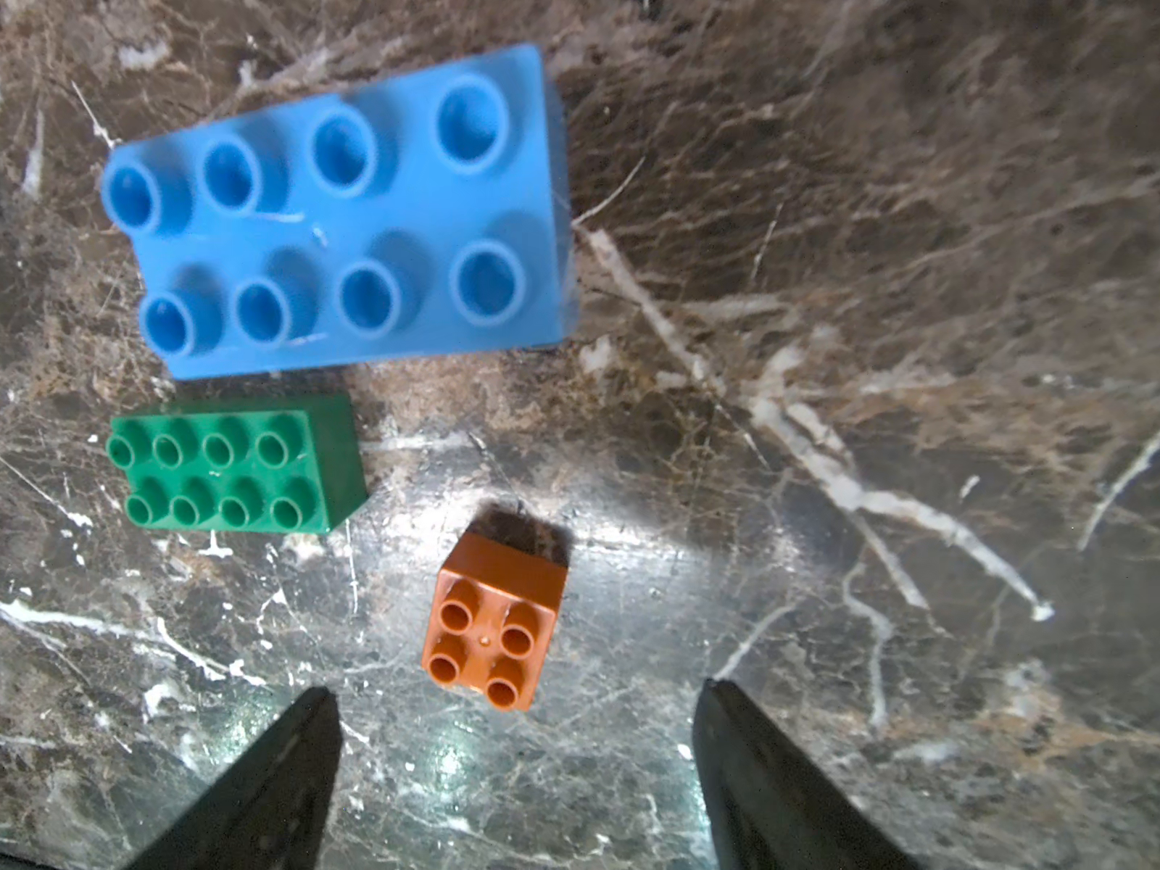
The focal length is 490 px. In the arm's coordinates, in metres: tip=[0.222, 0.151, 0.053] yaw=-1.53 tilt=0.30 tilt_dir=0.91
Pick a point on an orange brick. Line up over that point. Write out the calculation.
Orange brick: pixel (494, 628)
Spot straight below the gripper: (548, 619)
Offset right in the image ≈ -0.013 m
Offset up in the image ≈ -0.005 m
Image right, in the arm's axes = (cos(yaw), sin(yaw)) = (cos(-1.53), sin(-1.53)) = (0.041, -0.999)
Image up, in the arm's axes = (-sin(yaw), cos(yaw)) = (0.999, 0.041)
Move = offset right × image right + offset up × image up = -0.013 × (0.041, -0.999) + (-0.005) × (0.999, 0.041) = (-0.006, 0.013) m
New position = tip + move = (0.222, 0.151) + (-0.006, 0.013) = (0.216, 0.164) m
Length of the move = √((-0.006)² + 0.013²) = 0.014 m
Lined up to begin with (within 0.02 m)? 0.014 < 0.02, so yes
